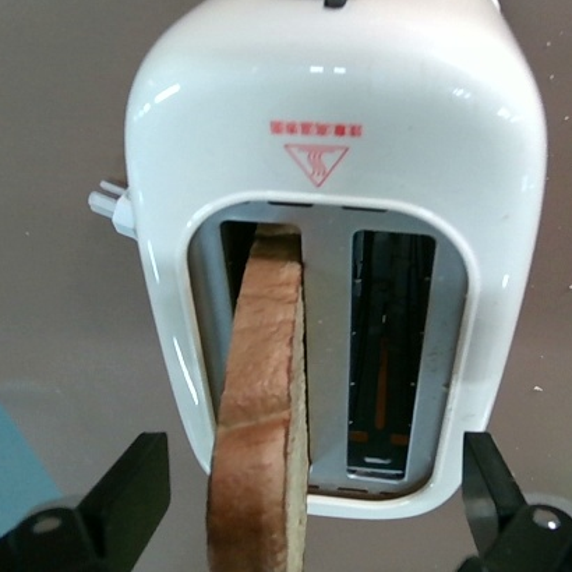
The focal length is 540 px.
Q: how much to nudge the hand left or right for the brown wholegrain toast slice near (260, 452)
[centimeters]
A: 1.2 centimeters to the left
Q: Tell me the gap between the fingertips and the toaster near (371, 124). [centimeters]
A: 9.7 centimeters
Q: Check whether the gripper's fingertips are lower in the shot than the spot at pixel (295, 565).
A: no
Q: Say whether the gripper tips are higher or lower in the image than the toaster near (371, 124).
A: lower
